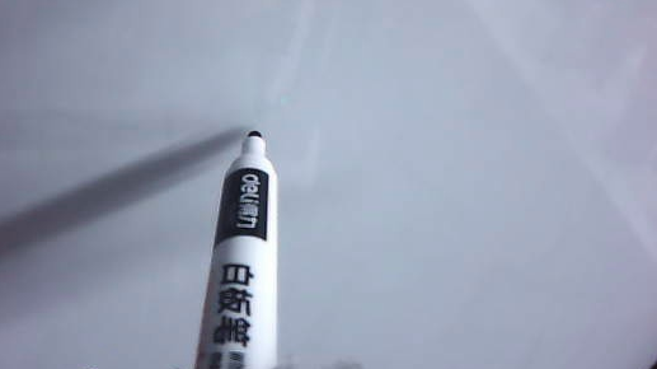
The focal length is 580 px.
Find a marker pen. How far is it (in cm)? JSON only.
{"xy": [237, 354], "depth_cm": 9.3}
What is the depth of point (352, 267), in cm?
22.8
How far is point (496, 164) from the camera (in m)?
0.196
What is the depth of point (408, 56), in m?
0.176
